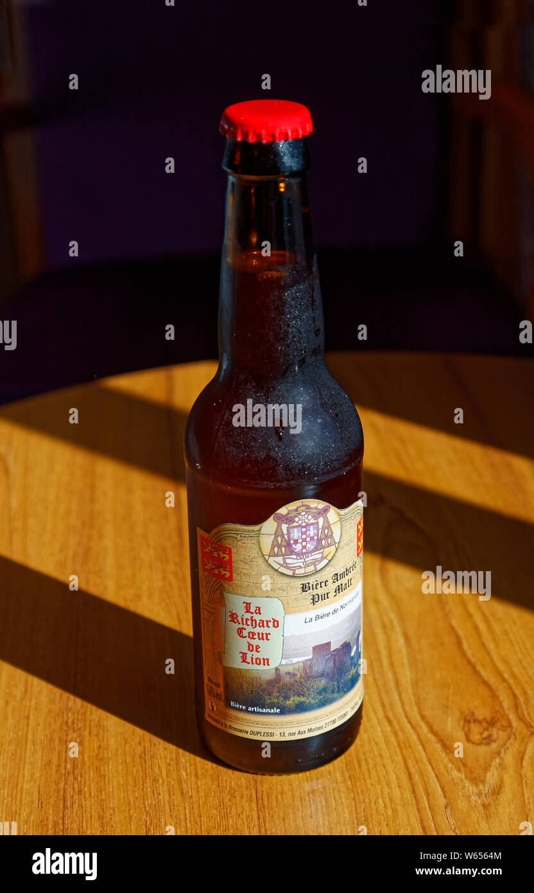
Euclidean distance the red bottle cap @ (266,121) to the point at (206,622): 185 millimetres
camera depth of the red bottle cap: 497 millimetres
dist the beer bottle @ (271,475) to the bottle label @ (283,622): 53 millimetres
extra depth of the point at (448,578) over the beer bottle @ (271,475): 155 millimetres
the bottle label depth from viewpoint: 541 millimetres
